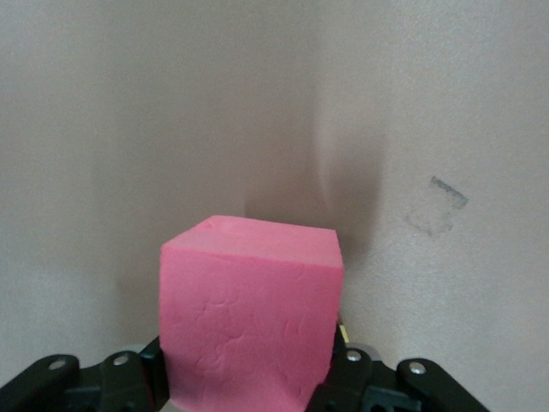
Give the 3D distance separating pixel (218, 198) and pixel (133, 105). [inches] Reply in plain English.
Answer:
The 3D distance between pixel (218, 198) and pixel (133, 105) comes to 2.5 in.
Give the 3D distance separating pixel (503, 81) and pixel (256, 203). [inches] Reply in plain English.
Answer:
The 3D distance between pixel (503, 81) and pixel (256, 203) comes to 4.8 in.
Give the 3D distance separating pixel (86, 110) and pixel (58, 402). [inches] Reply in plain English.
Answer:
The 3D distance between pixel (86, 110) and pixel (58, 402) comes to 5.5 in.
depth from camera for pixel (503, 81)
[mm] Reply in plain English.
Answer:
Relative to the camera, pixel (503, 81) sits at a depth of 143 mm.
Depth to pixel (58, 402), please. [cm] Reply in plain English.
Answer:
Relative to the camera, pixel (58, 402) sits at a depth of 9.6 cm.
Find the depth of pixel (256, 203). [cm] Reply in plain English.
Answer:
Looking through the camera, pixel (256, 203) is about 17.3 cm away.
